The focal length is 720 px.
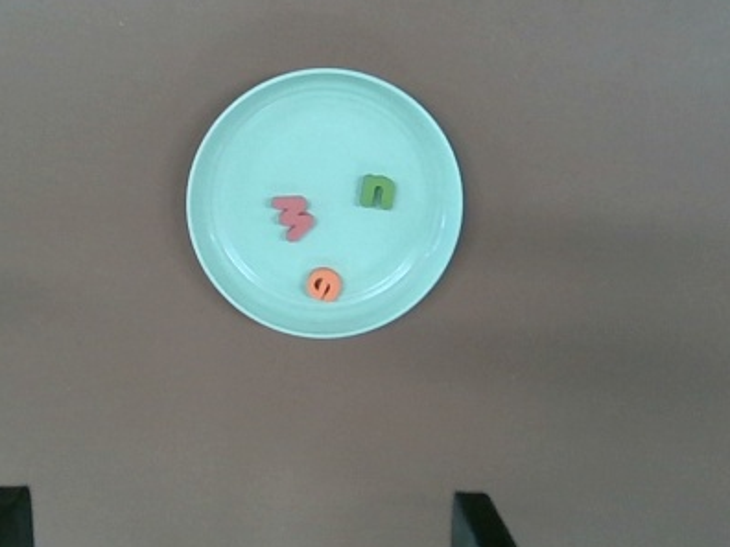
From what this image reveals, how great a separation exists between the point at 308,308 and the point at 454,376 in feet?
0.433

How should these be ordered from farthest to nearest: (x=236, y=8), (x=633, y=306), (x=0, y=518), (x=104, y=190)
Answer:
1. (x=633, y=306)
2. (x=104, y=190)
3. (x=236, y=8)
4. (x=0, y=518)

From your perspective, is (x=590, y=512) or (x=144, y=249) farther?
(x=590, y=512)

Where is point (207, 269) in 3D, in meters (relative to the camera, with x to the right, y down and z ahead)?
(-0.116, -0.003, 0.517)

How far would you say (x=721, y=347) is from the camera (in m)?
0.589

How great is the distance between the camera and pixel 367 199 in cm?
52.7

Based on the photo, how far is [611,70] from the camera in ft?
1.697

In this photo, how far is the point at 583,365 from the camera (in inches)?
23.12

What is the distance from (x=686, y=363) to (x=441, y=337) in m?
0.196

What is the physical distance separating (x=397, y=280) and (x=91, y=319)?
24.4 cm

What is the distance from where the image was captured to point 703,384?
598 millimetres

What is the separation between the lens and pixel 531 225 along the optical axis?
549 millimetres

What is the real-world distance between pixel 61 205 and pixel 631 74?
0.429 m

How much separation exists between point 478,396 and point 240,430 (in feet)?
0.644

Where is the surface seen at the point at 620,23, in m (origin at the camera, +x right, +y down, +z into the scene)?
(0.177, -0.175, 0.508)

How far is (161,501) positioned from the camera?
1.994 feet

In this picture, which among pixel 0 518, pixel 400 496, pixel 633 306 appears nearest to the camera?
pixel 0 518

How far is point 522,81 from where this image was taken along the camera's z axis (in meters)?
0.516

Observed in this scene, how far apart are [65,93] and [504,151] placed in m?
0.324

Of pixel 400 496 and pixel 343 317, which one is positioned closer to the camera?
pixel 343 317

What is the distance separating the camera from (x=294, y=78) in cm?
48.2

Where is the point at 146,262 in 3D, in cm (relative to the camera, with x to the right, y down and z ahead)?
(-17.0, -0.9, 54.1)

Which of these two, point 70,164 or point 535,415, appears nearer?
point 70,164
